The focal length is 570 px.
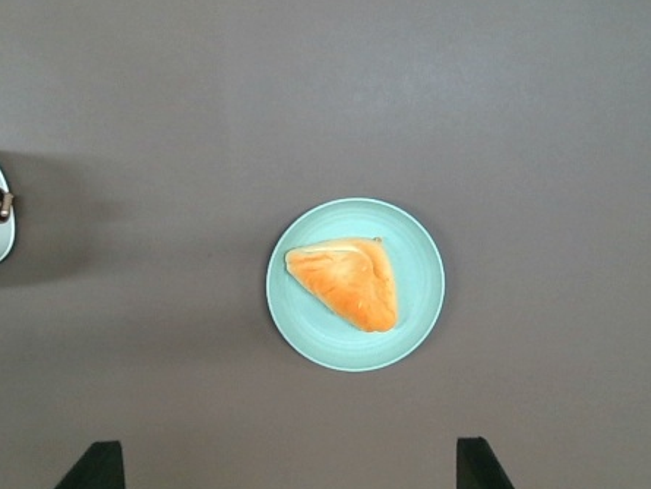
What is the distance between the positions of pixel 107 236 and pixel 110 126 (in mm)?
123

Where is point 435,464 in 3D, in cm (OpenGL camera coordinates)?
(13.5, -27.0, -68.9)

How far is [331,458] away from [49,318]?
14.72 inches

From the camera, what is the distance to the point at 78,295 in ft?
2.138

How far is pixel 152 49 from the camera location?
60.8 centimetres

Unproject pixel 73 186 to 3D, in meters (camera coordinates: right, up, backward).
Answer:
(-0.282, 0.065, -0.631)

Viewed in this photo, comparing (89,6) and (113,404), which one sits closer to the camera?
(89,6)

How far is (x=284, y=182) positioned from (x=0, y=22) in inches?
13.72

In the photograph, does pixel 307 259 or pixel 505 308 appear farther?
pixel 505 308

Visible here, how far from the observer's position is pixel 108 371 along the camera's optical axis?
666 mm

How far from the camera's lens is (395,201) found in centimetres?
63.6

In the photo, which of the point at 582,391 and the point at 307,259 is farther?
the point at 582,391

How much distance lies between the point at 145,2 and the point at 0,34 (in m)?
0.161

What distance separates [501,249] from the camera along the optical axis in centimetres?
64.7

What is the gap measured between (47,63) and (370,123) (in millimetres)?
358

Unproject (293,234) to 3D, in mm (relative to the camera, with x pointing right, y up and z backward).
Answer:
(-36, 11, -631)

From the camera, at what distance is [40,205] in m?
0.635

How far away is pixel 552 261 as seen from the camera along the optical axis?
2.131 ft

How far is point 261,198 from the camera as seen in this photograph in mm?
635

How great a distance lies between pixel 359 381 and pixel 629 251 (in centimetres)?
35.1

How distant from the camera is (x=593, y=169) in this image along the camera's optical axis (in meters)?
0.633
